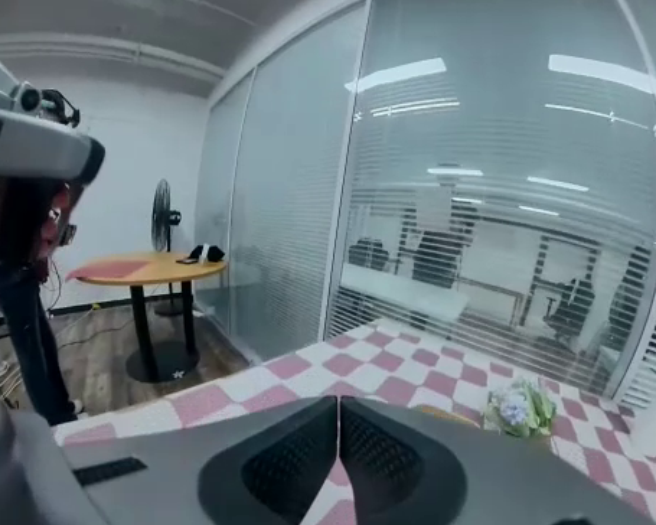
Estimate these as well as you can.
Can you tell me which is farther away, pixel (304, 377) or pixel (329, 277)?

pixel (329, 277)

What's nearer the camera in this picture, pixel (464, 346) or pixel (366, 155)?

pixel (464, 346)

What is the depth value of pixel (215, 219) in centimeters?

approximately 185.8 cm

Judging from the image, how far is pixel (304, 377) from pixel (211, 192) in centimeters?

approximately 211.4 cm

Which sits in front relative to the camera, pixel (479, 421) or pixel (211, 192)?

pixel (479, 421)

